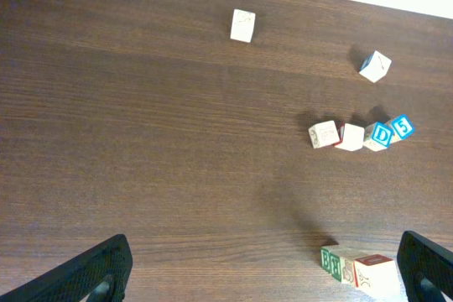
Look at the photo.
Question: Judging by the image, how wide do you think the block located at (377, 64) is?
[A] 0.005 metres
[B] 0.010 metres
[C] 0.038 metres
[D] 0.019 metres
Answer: C

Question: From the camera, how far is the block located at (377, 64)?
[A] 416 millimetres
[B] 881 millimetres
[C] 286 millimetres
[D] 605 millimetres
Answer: A

